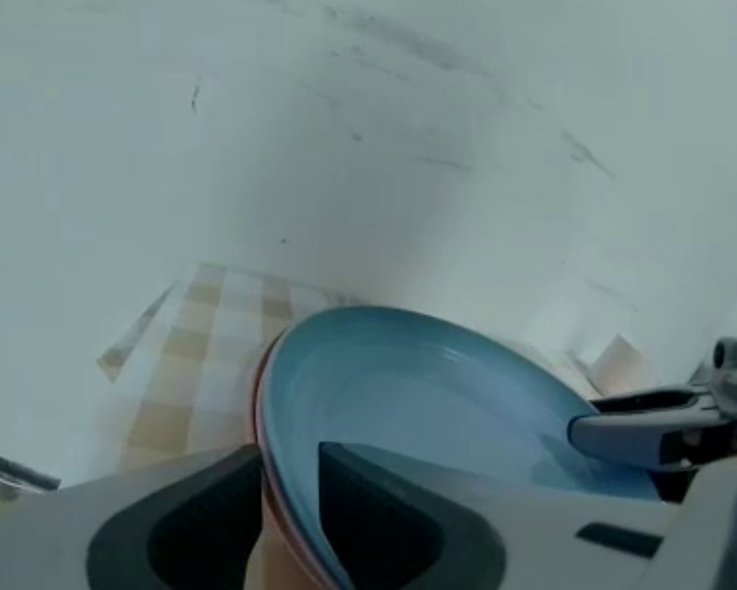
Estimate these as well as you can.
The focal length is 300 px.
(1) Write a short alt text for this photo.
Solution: Robot gripper fingers at the edge of a stack of plates on a pale surface.
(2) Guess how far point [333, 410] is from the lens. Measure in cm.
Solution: About 14.6 cm.
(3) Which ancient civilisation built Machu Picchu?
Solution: The Inca
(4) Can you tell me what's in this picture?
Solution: A wrist-camera view shows gripper fingers by stacked plates, with a checked cloth beneath them, on a whitish marked surface.
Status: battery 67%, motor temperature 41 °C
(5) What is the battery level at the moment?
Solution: The battery is at 67%.
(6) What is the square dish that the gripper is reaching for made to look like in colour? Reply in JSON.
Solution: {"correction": "The dish is rounded, not square", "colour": "blue"}
